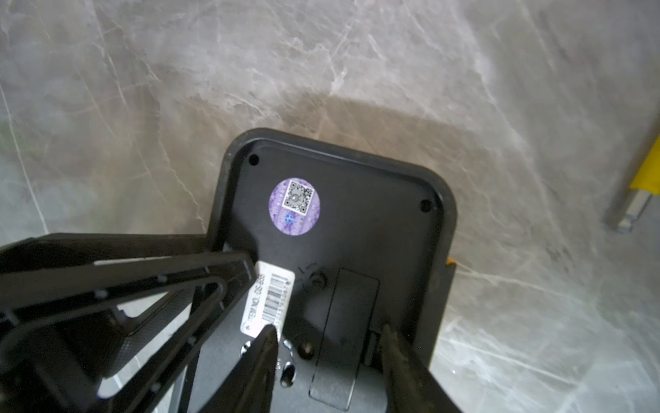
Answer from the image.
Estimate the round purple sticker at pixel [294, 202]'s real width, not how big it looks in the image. 2.3 cm
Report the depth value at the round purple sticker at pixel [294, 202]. 10.1 cm
